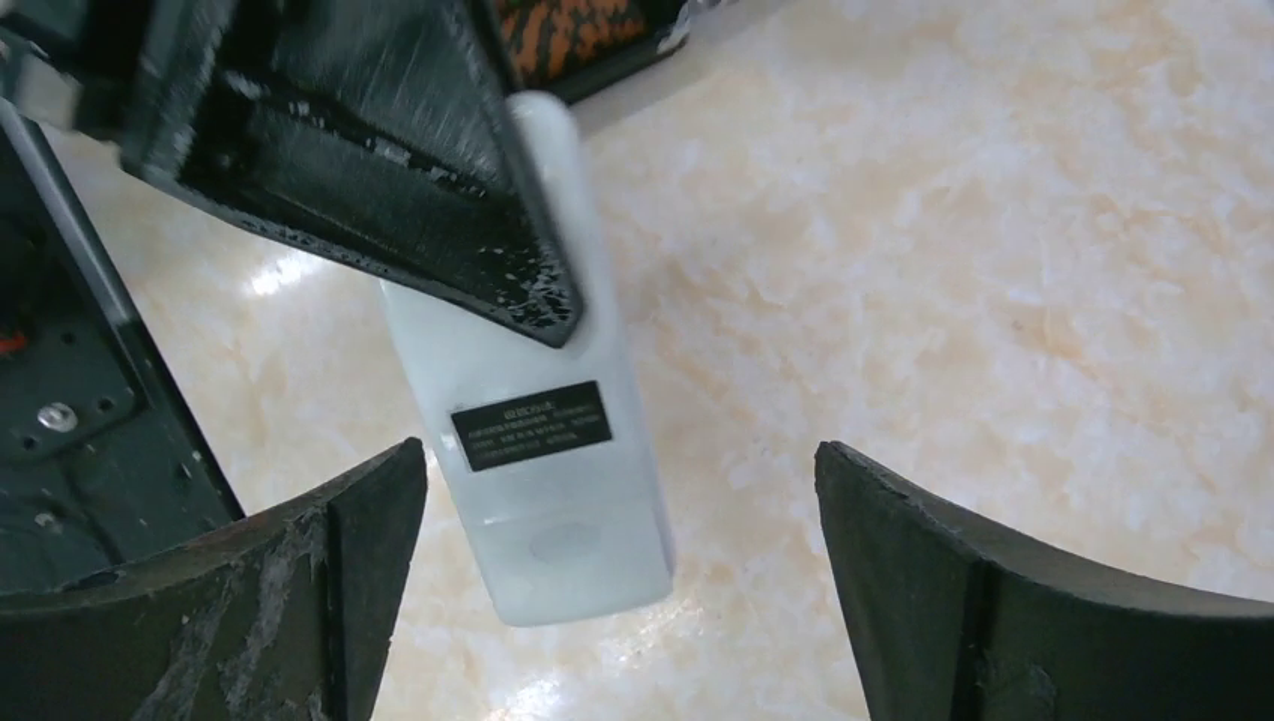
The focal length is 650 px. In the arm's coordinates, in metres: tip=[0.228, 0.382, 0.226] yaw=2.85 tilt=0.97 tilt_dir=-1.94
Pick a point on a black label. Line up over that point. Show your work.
Black label: at (541, 424)
Where the gripper would land: (615, 452)
Offset right in the picture ~ -0.019 m
Offset up in the picture ~ 0.007 m
Picture right, in the arm's axes = (cos(yaw), sin(yaw)) = (cos(2.85), sin(2.85)) = (-0.958, 0.287)
Picture up, in the arm's axes = (-sin(yaw), cos(yaw)) = (-0.287, -0.958)
Move = offset right * picture right + offset up * picture up = -0.019 * (-0.958, 0.287) + 0.007 * (-0.287, -0.958) = (0.016, -0.012) m
Target = tip + move = (0.228, 0.382) + (0.016, -0.012) = (0.244, 0.370) m
Length of the move = sqrt(0.016**2 + (-0.012)**2) = 0.02000 m
Already lined up (within 0.02 m)? 0.02000 >= 0.02, so no
